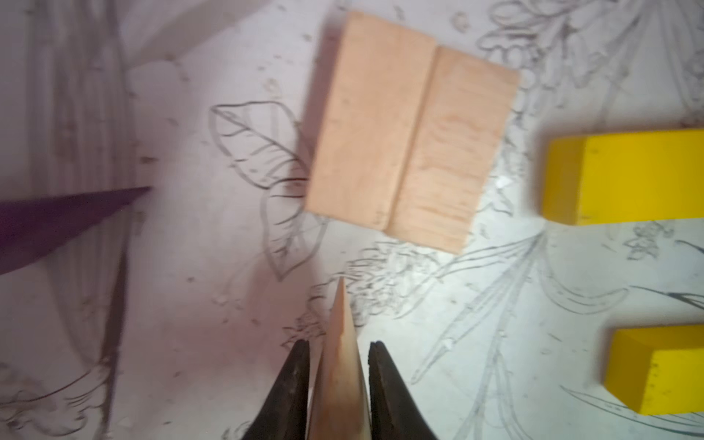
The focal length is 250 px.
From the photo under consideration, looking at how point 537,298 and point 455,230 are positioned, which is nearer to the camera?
point 455,230

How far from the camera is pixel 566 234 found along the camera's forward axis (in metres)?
0.10

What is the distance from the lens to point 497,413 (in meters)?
0.12

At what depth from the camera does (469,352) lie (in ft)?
0.37

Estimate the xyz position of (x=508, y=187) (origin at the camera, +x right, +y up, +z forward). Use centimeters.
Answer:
(6.9, 1.1, 10.0)

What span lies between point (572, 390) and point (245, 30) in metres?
0.20

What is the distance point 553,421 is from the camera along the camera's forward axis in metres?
0.12

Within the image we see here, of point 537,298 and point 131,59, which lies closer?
point 131,59

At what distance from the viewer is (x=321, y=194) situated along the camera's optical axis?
0.08m

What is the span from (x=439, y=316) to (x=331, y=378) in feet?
0.19

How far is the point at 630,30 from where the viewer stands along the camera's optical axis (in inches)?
3.65

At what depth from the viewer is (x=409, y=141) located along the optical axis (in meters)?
0.08

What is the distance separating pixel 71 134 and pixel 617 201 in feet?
0.65

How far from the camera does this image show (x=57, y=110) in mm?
87

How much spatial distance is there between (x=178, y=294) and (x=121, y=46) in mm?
87

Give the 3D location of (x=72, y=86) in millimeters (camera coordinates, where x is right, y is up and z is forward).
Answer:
(-94, 42, 86)

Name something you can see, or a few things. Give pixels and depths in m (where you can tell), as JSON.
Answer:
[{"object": "purple wedge", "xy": [46, 224]}, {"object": "beige wedge", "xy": [339, 385], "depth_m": 0.072}]

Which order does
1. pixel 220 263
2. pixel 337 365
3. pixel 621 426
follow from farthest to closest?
pixel 621 426 → pixel 220 263 → pixel 337 365
